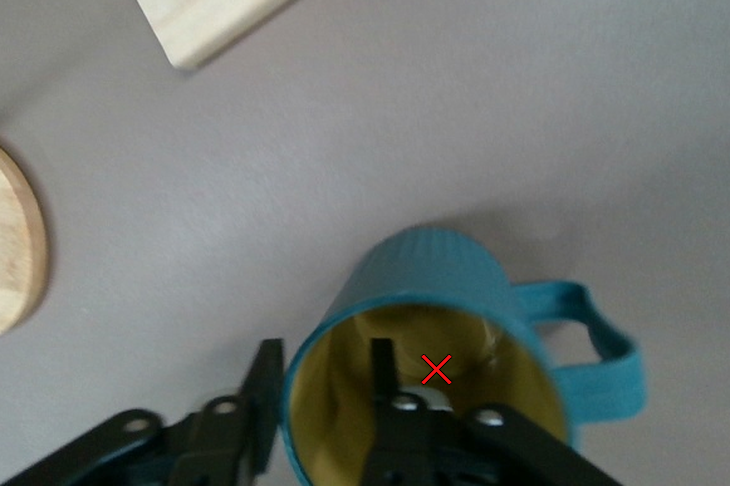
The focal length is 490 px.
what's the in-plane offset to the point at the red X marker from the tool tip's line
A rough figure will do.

Approximately 0.05m to the right and 0.03m down.

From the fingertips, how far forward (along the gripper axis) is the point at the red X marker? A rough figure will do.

About 0.06m along the axis.

